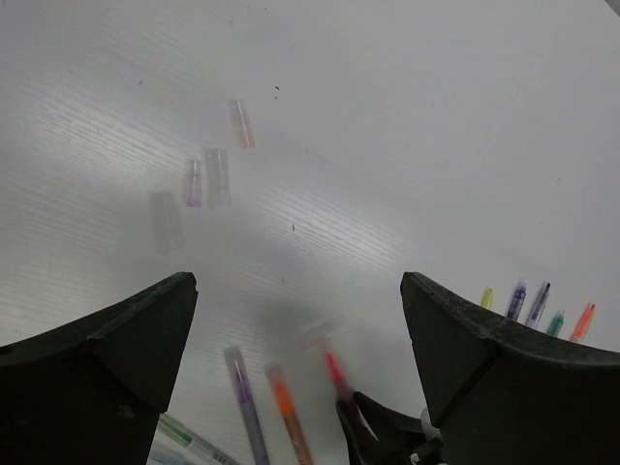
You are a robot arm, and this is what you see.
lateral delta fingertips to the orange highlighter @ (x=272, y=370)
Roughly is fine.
Left 3 cm
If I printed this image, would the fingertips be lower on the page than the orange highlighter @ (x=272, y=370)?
No
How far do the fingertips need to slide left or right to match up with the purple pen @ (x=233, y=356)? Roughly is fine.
Left 6 cm
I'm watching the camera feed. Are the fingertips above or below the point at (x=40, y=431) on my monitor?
Above
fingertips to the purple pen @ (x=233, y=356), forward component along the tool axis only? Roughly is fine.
Approximately 3 cm
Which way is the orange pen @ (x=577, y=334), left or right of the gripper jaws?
Right
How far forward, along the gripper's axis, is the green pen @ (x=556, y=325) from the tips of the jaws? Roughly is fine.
Approximately 11 cm
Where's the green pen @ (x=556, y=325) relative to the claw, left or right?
Right
